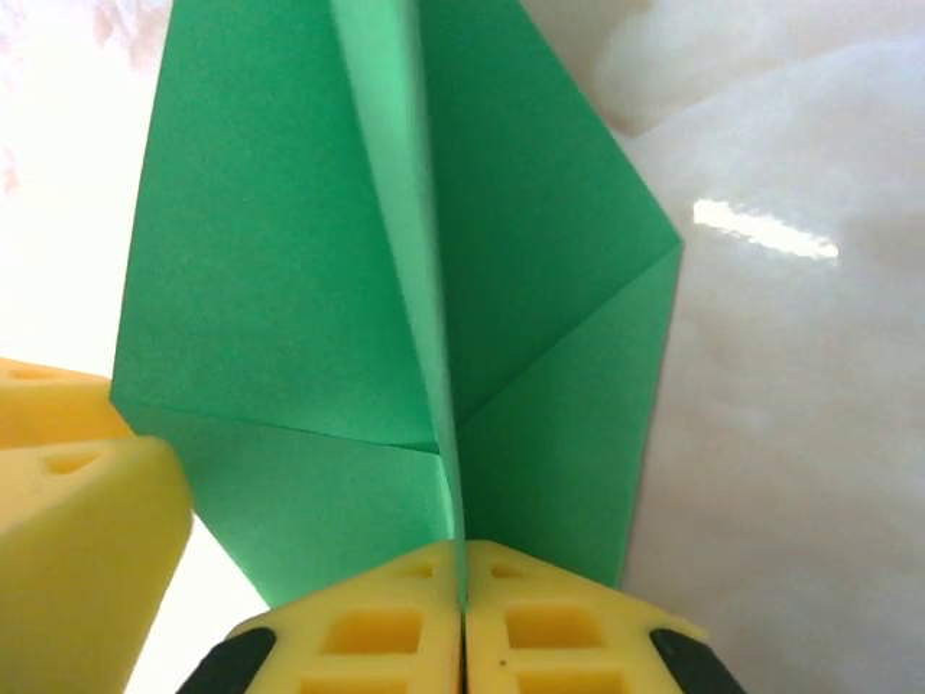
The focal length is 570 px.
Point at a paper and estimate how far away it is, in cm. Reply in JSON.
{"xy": [402, 259], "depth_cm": 8.4}
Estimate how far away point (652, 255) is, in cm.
7.5
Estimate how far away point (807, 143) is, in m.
0.063
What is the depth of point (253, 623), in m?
0.065
